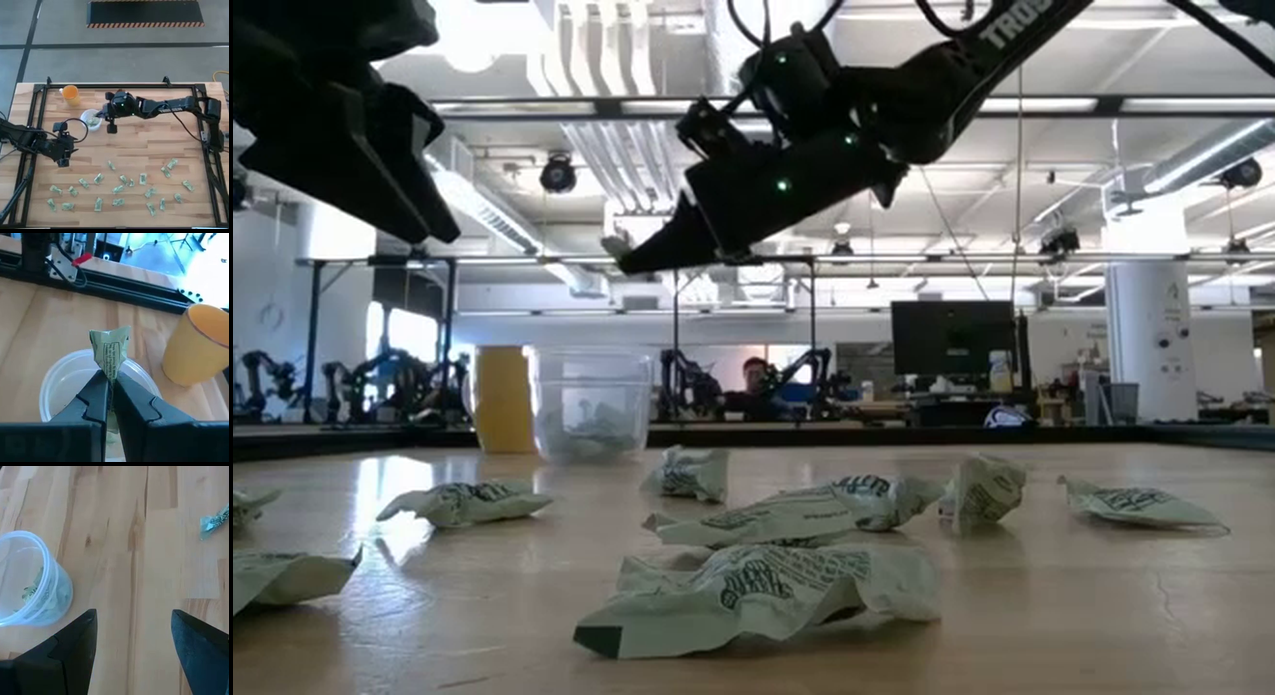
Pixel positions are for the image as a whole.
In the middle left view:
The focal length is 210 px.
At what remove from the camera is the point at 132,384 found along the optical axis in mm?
89

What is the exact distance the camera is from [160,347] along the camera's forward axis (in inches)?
14.70

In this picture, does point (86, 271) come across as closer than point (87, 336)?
No

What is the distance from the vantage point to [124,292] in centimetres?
43.3

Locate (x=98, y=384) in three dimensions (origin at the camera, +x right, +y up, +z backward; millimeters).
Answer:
(-7, -15, -88)

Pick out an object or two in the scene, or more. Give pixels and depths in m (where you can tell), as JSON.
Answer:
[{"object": "clear cup", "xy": [83, 386]}, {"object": "orange cup", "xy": [203, 342], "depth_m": 0.252}]

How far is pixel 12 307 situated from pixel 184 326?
0.893 feet

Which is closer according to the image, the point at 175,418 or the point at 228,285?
the point at 175,418

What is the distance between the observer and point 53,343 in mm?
309

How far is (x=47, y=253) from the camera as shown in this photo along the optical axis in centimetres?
37.7

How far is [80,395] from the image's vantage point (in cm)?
7.8

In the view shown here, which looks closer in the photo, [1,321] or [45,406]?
[45,406]

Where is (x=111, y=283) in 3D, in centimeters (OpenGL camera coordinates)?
(-0.8, 13.8, -44.8)

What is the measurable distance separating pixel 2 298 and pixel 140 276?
341 millimetres

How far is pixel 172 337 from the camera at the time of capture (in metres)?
0.302

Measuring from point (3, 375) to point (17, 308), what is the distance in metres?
0.138

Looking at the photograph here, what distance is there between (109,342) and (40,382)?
191 mm

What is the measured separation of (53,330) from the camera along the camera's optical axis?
0.328m
